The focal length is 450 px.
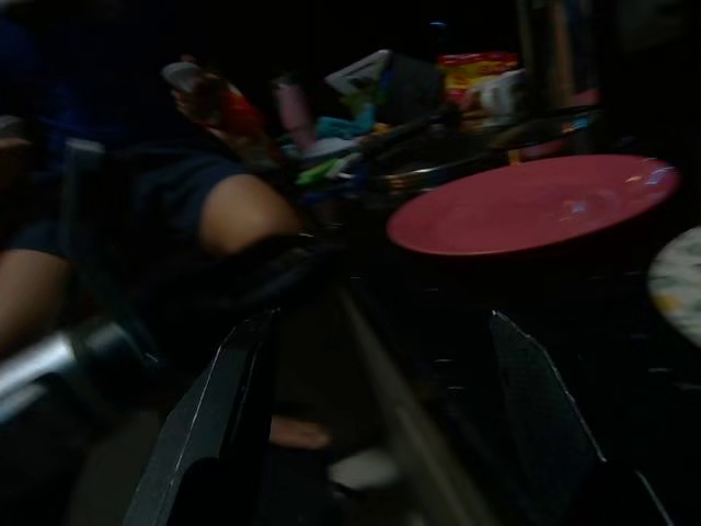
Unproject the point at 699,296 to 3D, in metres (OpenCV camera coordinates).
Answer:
(0.142, 0.017, 0.180)

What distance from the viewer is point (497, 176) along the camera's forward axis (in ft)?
1.467

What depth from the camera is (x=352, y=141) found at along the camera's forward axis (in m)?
1.043

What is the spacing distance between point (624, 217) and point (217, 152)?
767mm

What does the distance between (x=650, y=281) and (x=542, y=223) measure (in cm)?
12.2

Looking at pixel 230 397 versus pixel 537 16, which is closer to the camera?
pixel 230 397

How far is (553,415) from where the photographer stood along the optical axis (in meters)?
0.076

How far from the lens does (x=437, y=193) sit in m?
0.447

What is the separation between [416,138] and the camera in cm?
77.8

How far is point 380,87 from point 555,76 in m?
0.438

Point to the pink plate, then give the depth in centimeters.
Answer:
(538, 203), 37.3 centimeters

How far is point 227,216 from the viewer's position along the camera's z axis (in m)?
0.731

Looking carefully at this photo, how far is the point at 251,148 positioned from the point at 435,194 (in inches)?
31.37

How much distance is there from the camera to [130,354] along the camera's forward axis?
21.2cm

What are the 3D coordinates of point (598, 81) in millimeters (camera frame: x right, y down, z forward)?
(264, -185, 473)

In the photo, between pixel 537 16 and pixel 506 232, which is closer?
pixel 506 232

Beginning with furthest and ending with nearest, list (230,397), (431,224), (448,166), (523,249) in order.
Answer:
1. (448,166)
2. (431,224)
3. (523,249)
4. (230,397)

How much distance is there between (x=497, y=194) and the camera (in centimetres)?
42.2
